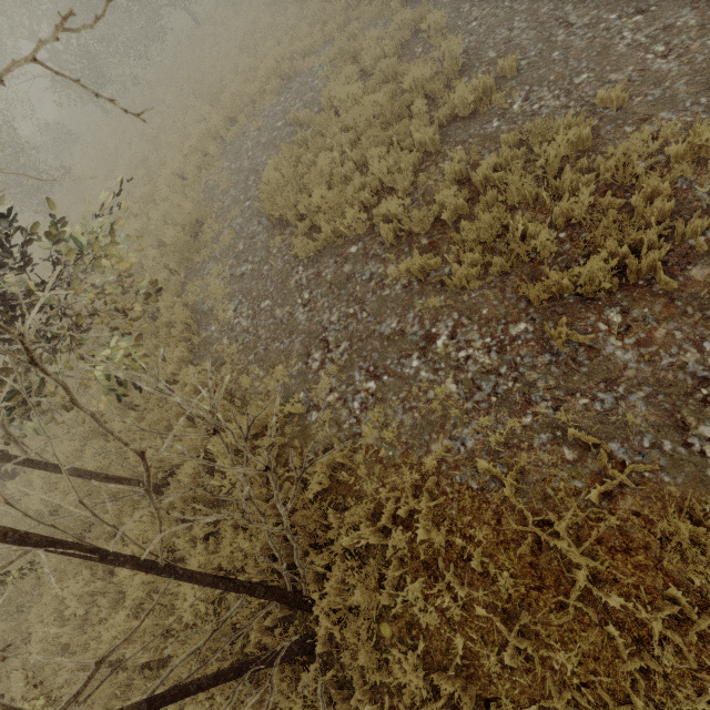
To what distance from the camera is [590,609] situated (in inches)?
127

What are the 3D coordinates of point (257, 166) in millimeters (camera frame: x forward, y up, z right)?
(10562, 5595, -2888)

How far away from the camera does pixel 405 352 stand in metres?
5.42

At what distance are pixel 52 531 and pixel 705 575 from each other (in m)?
9.48

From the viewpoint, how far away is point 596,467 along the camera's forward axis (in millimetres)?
3734

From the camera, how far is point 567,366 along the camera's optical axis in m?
4.29

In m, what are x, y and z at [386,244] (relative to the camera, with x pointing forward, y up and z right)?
(6.62, 2.06, 0.59)

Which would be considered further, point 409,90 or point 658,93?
point 409,90

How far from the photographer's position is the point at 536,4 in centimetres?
770

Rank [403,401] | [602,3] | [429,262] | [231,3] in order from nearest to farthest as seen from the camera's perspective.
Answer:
[403,401] → [429,262] → [602,3] → [231,3]

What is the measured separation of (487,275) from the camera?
5.34 meters

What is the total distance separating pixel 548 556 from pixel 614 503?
842mm

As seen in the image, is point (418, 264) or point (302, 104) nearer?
point (418, 264)

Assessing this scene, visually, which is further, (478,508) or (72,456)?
(72,456)

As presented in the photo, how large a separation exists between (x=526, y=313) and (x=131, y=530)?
22.5 ft

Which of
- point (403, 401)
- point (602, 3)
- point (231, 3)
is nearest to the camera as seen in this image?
point (403, 401)

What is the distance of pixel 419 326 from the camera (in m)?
5.50

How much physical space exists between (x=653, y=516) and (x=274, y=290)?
270 inches

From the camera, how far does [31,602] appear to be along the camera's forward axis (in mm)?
6434

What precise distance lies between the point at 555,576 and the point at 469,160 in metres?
6.56

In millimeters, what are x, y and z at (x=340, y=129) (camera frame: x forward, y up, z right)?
(8953, 5694, -378)

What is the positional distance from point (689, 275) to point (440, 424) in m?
3.34

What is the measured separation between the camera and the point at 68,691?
16.3 ft
